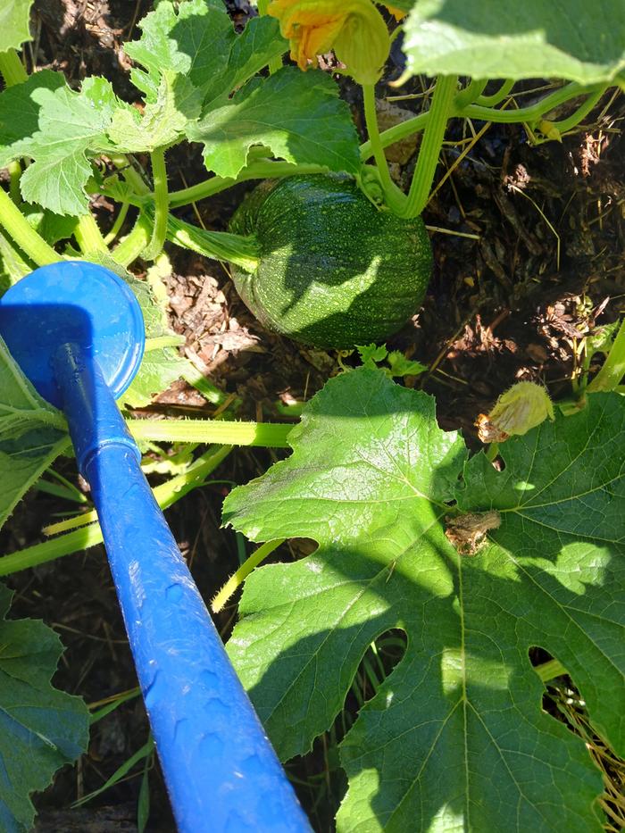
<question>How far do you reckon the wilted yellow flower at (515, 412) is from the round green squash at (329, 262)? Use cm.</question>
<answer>Best guess: 24.8 cm.</answer>
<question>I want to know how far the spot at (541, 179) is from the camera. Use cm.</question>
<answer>The depth is 110.1 cm.</answer>
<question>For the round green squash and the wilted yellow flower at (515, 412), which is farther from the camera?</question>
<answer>The round green squash, by depth.</answer>
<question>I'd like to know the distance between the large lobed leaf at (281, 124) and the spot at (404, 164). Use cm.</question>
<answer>I'd say 32.6 cm.</answer>
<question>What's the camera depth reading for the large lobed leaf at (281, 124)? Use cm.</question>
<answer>82.0 cm.</answer>
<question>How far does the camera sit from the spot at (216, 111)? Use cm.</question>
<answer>Around 84.0 cm.</answer>
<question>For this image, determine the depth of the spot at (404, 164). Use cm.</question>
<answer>Roughly 112.5 cm.</answer>
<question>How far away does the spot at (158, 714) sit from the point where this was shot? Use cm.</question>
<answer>60.8 cm.</answer>
